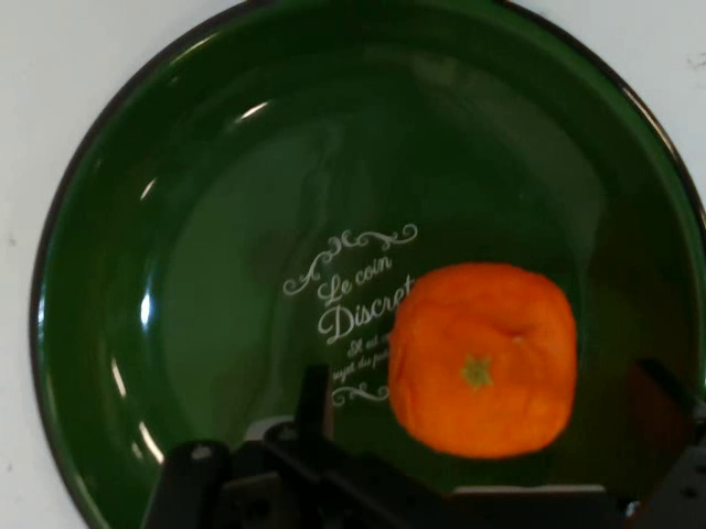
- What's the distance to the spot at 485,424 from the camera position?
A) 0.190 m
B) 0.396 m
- A
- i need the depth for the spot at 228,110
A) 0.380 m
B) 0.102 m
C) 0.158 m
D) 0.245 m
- D
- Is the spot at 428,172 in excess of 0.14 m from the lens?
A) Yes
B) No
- A
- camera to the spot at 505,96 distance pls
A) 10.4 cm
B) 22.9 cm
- B
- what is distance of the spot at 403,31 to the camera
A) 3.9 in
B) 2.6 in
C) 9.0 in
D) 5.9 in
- C
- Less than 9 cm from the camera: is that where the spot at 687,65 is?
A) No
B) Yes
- A
